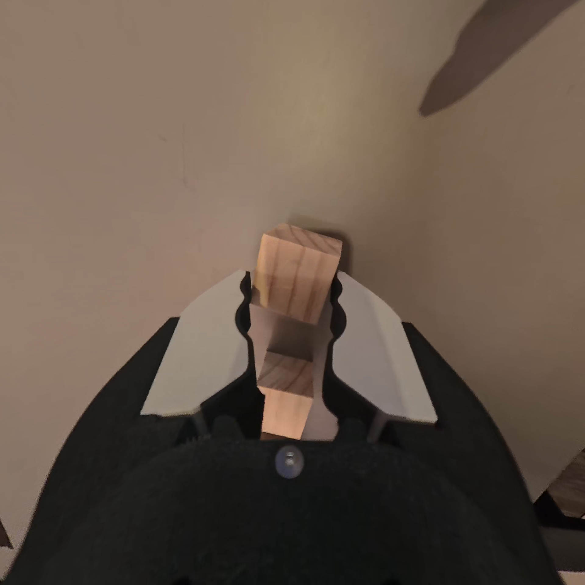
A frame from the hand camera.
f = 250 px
does the spot at 36,62 sit closer to the lens than the spot at 398,407 does

Nope.

does the spot at 234,16 sit closer to the lens than the spot at 40,302 does

Yep.

does the spot at 574,4 sit closer to the lens than the spot at 577,249 does

Yep.

Looking at this photo, what's the depth of the spot at 271,164? A rough figure will do.

The camera is 14 cm from the spot at 271,164.

Using depth, how far is the spot at 40,302 from the spot at 234,16? A rough figure will do.

Somewhere around 23 cm.

In three-dimensional space, how far apart are the spot at 36,62 and the spot at 271,164? A rough figure will do.

14 cm or so.

